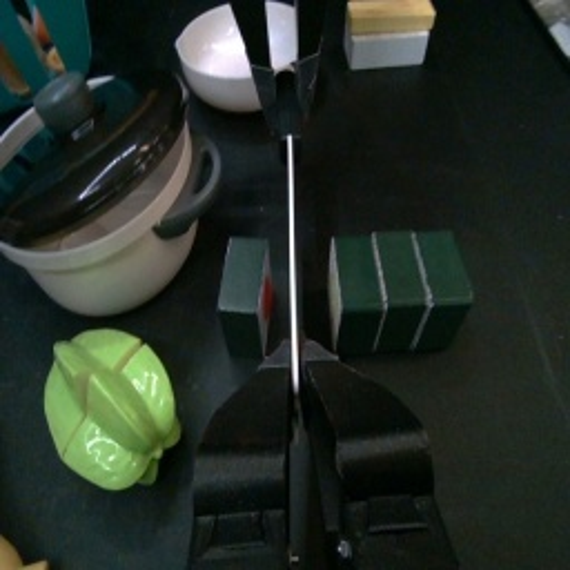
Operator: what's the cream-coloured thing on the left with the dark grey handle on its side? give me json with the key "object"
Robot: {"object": "cooking pot"}
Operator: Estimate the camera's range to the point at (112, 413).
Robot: about 15.7cm
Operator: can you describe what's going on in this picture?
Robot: a black gripper is holding a knife with its thin blade pointing down between pieces of a dark green toy block on a black surface. a cream pot with a dark lid and a bright green toy piece are on the left, and a white bowl sits at the back. there's also a small block with a yellowish top and a white bottom near the bowl.
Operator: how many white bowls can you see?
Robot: just one
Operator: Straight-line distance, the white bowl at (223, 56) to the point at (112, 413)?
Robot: about 31.2cm
